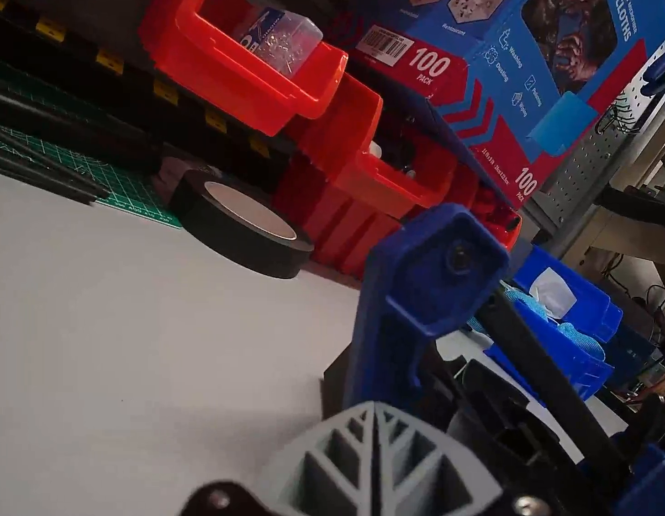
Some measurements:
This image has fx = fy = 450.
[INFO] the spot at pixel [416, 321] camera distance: 12.4cm
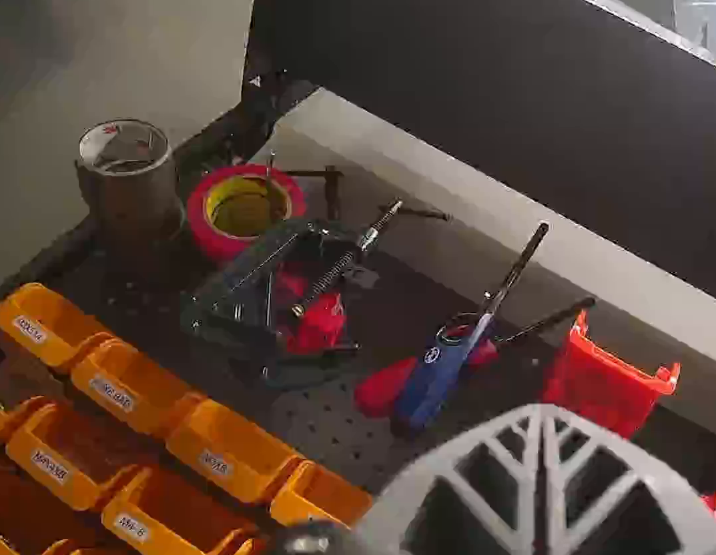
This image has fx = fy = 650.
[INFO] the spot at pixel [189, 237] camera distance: 72.5cm
